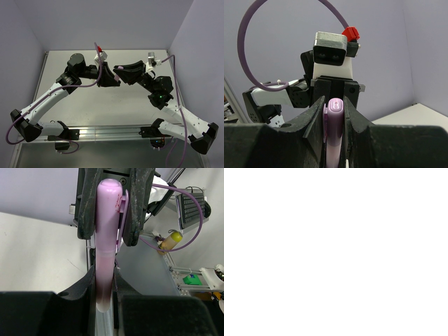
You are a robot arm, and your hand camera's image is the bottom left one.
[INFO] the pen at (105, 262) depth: 0.103 m
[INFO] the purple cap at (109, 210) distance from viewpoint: 0.080 m
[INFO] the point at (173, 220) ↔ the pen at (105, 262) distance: 1.023 m
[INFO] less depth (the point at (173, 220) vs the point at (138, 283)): the point at (138, 283)
